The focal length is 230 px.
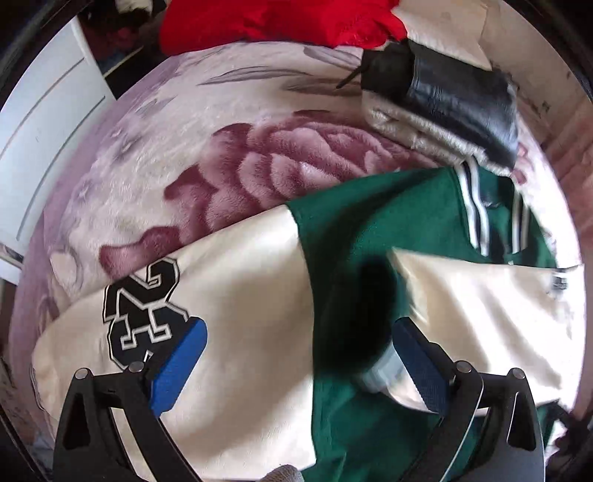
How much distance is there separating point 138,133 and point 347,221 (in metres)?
0.415

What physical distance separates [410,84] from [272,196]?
0.243 m

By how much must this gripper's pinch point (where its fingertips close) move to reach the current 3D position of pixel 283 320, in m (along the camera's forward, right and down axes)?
(0.049, -0.013, 0.020)

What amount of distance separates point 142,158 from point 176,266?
8.89 inches

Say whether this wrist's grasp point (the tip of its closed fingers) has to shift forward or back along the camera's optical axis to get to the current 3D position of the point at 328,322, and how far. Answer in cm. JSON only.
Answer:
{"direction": "forward", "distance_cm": 4.0}

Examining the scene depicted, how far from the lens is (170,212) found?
239 millimetres

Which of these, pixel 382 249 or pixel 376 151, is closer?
pixel 382 249

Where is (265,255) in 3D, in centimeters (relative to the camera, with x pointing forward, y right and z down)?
(20.2, -3.1, 0.2)

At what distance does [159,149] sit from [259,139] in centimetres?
16.5

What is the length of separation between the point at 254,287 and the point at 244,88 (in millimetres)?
380

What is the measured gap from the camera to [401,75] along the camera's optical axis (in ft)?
0.700

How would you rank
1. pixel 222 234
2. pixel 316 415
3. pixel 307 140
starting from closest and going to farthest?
pixel 316 415 < pixel 222 234 < pixel 307 140

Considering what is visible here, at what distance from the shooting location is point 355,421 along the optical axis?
0.152 metres

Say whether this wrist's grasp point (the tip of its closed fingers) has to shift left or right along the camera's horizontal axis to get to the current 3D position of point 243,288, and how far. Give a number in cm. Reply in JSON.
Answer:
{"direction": "left", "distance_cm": 4.9}

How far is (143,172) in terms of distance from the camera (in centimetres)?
26.5

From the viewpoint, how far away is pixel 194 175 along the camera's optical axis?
0.259m

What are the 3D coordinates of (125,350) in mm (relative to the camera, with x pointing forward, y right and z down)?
(157, -170, 95)

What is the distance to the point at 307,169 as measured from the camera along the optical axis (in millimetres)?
268

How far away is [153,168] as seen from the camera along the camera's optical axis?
0.874ft

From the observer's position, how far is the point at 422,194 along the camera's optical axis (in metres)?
0.215

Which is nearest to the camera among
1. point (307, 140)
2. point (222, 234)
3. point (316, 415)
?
point (316, 415)

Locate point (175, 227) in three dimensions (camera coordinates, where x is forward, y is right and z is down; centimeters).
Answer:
(23.2, -14.3, -2.9)

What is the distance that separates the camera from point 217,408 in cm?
14.7

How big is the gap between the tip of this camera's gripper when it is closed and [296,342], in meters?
0.053

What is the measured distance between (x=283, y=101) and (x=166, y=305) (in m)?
0.352

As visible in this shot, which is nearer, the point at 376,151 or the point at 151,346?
the point at 151,346
